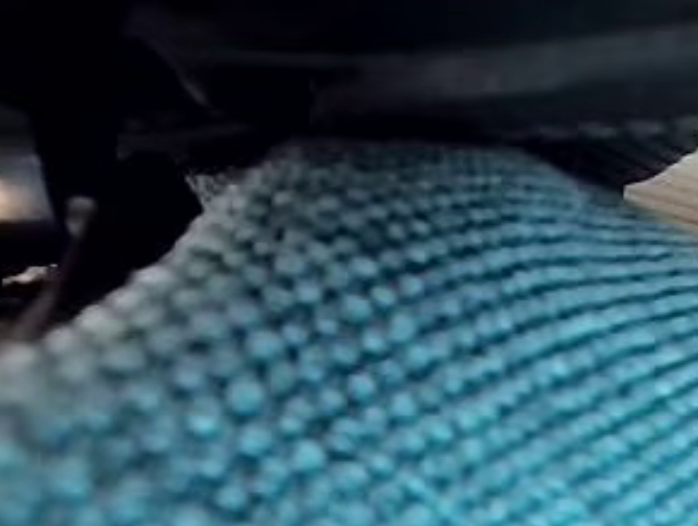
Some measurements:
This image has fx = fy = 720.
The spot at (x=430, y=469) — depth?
5.1 centimetres or so.
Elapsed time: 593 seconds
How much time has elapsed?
593 seconds
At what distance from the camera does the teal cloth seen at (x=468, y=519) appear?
Depth: 5.1 centimetres.
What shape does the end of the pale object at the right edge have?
It narrows to a blunt, angled end.
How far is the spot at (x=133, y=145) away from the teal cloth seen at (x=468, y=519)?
They're about 4.3 centimetres apart.
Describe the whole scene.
A teal, bumpy textured fabric fills most of the view, seen very close up. The background is dark and blurry, with a pale, lined object poking in at the right edge. Some dim, unclear shapes and a lighter patch are at the left.
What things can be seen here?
A teal textured fabric, a pale lined object at the right edge, and some dark blurry shapes behind.
